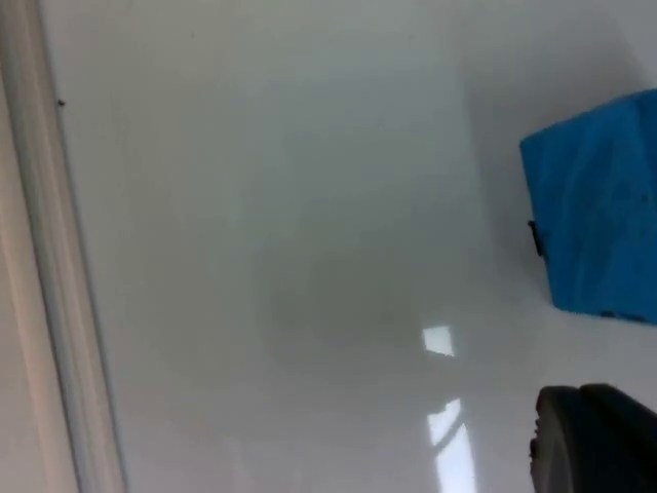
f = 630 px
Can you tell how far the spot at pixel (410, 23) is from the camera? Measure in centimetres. The camera is 18.0 centimetres from the spot at pixel (410, 23).
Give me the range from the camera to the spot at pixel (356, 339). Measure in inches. 6.8 inches, roughly.
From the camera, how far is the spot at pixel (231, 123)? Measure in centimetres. The depth is 16.9 centimetres.
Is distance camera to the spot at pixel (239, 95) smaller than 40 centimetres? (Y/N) Y
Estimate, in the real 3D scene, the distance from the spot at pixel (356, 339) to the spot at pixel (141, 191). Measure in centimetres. Around 6.9 centimetres, point to point.
